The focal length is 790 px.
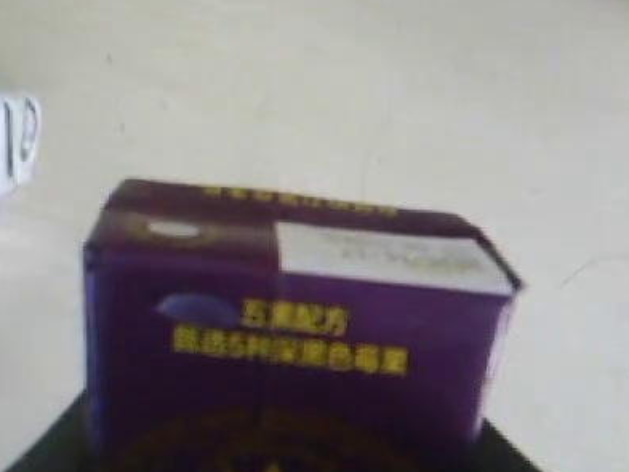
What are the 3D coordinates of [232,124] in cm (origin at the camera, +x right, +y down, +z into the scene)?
(-2.2, -3.0, 21.1)

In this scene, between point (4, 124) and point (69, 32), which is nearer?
point (4, 124)

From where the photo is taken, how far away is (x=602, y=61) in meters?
0.23

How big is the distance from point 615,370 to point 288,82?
0.13 m

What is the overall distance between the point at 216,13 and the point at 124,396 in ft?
0.48

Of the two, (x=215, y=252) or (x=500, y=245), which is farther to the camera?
(x=500, y=245)

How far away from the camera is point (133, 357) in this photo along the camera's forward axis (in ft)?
0.25

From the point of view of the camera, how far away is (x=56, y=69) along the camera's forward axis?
20.1 cm

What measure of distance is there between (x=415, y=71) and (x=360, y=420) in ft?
0.50

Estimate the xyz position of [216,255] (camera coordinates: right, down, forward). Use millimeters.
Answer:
(-9, 2, 75)

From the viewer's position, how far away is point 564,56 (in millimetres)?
223

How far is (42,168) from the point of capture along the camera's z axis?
0.20 meters

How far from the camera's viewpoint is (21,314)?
21.1 cm

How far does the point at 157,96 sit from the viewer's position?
0.21 meters

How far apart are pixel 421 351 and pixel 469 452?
0.57 inches

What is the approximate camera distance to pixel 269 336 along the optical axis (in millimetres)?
77

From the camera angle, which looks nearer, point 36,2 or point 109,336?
point 109,336

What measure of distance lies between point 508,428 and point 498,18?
12.0cm

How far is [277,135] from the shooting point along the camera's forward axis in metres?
0.21

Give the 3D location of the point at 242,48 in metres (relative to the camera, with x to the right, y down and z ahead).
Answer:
(-0.019, -0.050, 0.208)

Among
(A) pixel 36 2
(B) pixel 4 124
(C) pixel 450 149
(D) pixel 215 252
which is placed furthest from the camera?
(C) pixel 450 149

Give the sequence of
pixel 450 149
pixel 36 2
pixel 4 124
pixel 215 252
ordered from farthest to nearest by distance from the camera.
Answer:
pixel 450 149 > pixel 36 2 > pixel 4 124 > pixel 215 252
